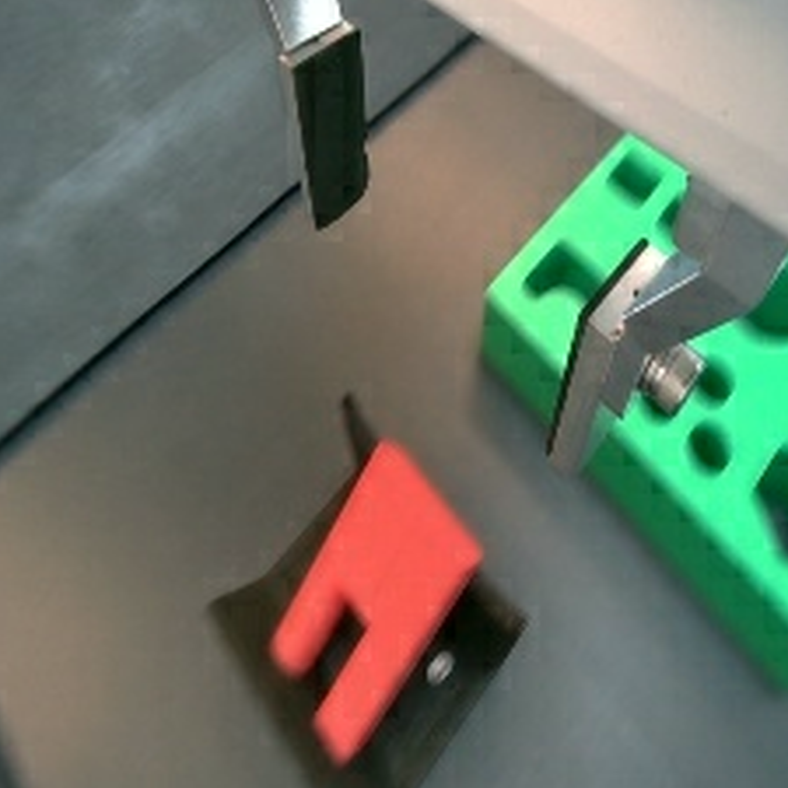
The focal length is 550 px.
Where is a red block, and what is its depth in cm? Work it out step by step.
Position in the image: (397, 558)
Edges: (314, 571), (428, 640)
Apparent span = sqrt((428 - 314)^2 + (640 - 571)^2) = 133 px
True span: about 6.3 cm
Depth = focal length * true span / apparent span = 550 * 6.3 / 133 = 26.1 cm
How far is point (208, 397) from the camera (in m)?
0.361
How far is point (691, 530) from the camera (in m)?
0.287
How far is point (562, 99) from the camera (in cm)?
45.2
